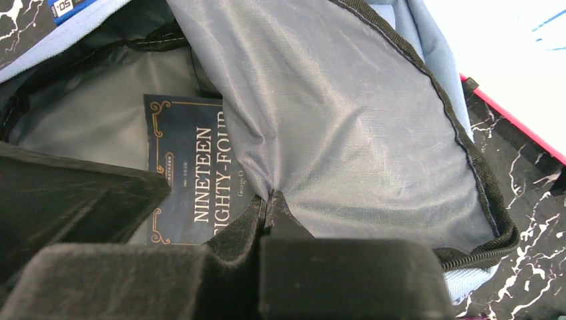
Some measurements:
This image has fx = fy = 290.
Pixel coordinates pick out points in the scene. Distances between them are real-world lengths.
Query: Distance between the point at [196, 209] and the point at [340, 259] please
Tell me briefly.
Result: Looks like 25.6 cm.
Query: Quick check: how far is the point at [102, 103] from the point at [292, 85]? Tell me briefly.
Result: Around 21.0 cm, point to point.
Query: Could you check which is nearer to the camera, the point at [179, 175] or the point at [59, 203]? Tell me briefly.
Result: The point at [59, 203], by the look of it.
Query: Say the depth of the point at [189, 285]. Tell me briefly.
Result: Somewhere near 3.1 cm.
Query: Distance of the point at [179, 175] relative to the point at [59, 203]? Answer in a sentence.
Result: I'd say 16.2 cm.
